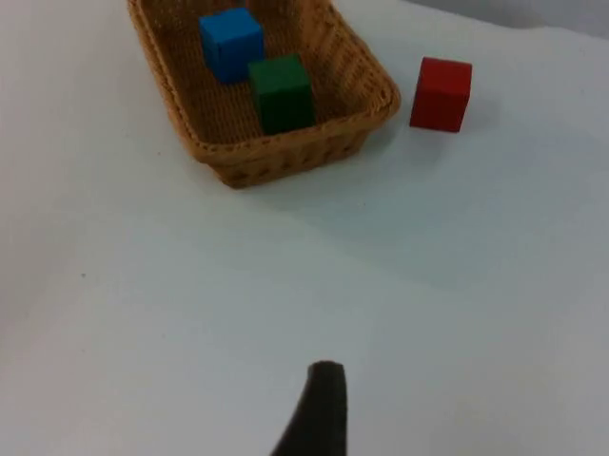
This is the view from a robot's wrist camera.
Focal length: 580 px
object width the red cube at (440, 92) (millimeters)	48
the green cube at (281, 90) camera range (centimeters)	51.4
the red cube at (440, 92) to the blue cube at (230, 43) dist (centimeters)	20.5
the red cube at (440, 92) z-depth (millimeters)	537
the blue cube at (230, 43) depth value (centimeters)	56.2
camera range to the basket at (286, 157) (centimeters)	49.8
